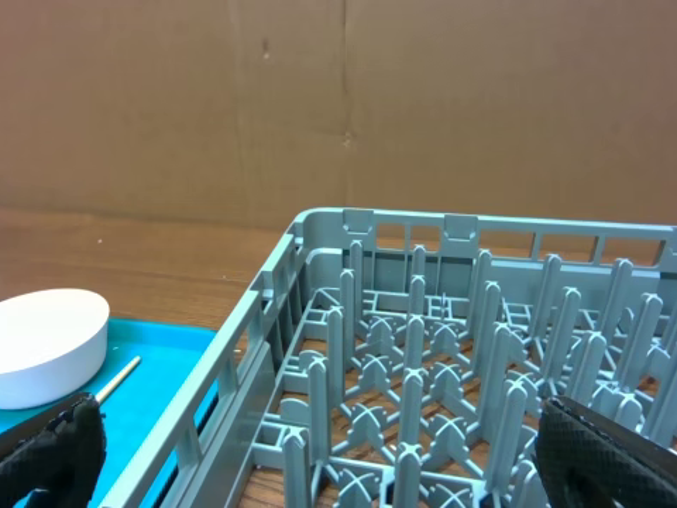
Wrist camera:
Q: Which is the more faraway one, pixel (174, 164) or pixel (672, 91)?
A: pixel (174, 164)
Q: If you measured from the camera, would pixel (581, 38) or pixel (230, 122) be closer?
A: pixel (581, 38)
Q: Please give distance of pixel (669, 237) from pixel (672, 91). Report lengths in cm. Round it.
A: about 21 centimetres
